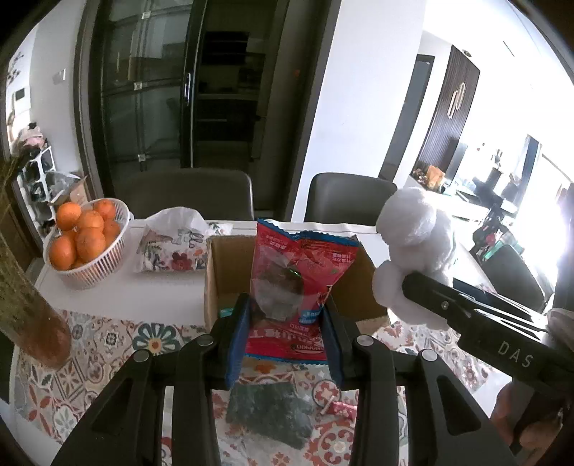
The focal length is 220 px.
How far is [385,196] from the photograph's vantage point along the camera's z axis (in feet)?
2.363

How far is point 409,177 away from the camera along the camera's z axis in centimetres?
239.9

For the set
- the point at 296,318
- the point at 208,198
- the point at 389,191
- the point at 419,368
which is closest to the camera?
the point at 419,368

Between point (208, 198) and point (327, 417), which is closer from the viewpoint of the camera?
point (327, 417)

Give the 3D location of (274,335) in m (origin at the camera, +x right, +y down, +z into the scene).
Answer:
(-0.005, 0.048, 0.109)

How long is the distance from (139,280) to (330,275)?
0.428 meters

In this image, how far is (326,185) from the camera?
64.2 cm

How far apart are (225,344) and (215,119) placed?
1.549 m

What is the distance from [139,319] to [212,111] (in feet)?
4.529

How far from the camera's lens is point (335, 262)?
0.337 feet

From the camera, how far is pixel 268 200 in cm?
177.9

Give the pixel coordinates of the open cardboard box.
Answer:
[215,283]

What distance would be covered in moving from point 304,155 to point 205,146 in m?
0.846

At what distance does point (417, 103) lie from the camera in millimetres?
2070

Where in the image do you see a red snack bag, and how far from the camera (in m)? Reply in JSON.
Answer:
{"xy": [300, 292], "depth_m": 0.104}

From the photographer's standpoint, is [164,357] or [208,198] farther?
[208,198]

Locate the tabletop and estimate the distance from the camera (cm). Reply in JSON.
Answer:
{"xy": [144, 298], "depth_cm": 35.6}

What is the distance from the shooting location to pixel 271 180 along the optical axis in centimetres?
166.0

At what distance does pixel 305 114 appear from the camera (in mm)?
1139

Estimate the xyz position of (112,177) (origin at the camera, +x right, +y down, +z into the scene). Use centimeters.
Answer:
(-129.5, -50.0, 122.7)
